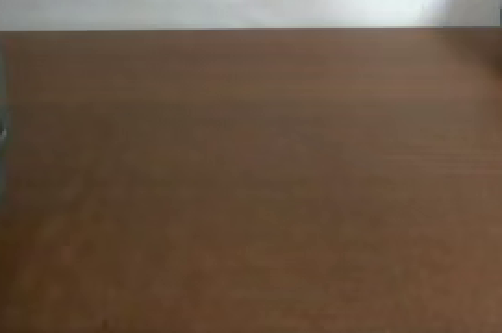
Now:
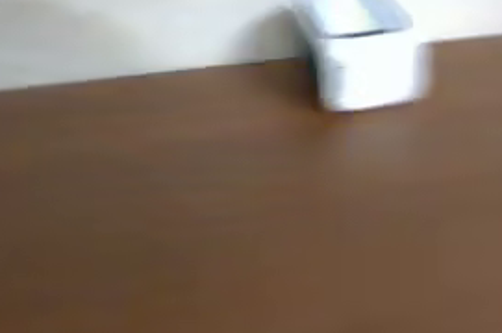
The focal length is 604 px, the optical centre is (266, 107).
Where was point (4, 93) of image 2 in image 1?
[201, 32]
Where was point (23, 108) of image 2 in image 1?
[218, 48]
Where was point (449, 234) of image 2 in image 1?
out of view
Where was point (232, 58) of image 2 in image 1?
[427, 20]
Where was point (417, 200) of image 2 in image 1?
out of view
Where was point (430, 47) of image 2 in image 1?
out of view
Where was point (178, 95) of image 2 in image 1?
[369, 52]
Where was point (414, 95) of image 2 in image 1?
out of view
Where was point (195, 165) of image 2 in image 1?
[386, 125]
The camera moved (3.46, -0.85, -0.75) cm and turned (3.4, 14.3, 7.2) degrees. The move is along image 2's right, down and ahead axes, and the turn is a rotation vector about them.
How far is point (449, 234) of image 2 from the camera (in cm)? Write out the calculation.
Match in image 1: out of view, so can't triangulate
Estimated depth ≈ 40.2 cm
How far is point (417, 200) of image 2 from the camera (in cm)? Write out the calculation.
Match in image 1: out of view, so can't triangulate
Estimated depth ≈ 43.6 cm
